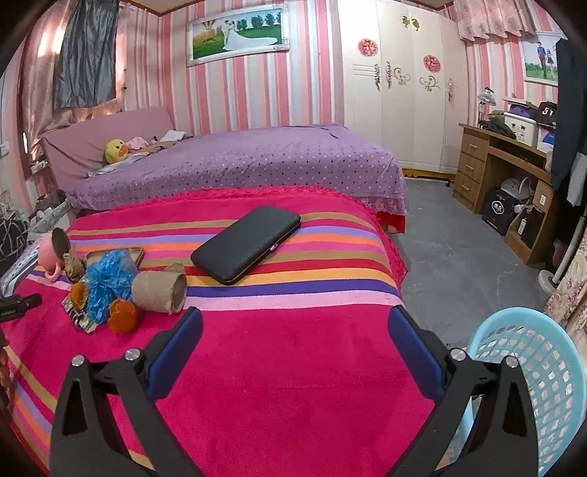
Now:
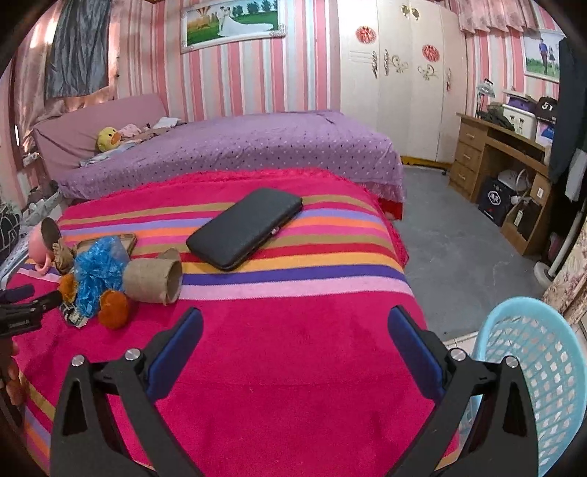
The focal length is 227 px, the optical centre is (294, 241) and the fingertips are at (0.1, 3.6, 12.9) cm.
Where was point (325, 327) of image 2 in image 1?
[319, 335]
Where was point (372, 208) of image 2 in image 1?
[369, 225]
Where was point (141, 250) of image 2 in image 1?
[149, 263]
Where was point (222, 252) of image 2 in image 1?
[224, 267]
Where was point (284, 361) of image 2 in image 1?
[283, 365]
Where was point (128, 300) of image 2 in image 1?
[136, 308]
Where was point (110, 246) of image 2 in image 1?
[120, 258]
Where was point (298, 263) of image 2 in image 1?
[294, 277]
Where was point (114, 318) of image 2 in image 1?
[123, 324]
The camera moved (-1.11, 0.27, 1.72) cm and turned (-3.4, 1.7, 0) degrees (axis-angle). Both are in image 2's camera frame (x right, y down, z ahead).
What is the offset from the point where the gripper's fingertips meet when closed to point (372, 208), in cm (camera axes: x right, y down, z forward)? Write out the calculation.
In image 1: (369, 225)
Lens distortion: too large to triangulate
Depth by eye ≈ 34.0 cm
Right of the camera ≈ 12.3 cm
Down from the camera ≈ -5.1 cm
Offset = (right, down, depth) − fingertips = (12.3, -5.1, 34.0) − (0.1, 3.6, 12.9) = (12.2, -8.7, 21.1) cm
Between the fingers? no
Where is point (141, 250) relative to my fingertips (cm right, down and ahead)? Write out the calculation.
In image 1: (149, 263)
Lens distortion: too large to triangulate
Depth by eye ≈ 25.8 cm
Right of the camera ≈ -20.8 cm
Down from the camera ≈ 1.3 cm
Offset = (right, down, depth) − fingertips = (-20.8, 1.3, 25.8) − (0.1, 3.6, 12.9) = (-20.9, -2.3, 12.9) cm
Between the fingers? no
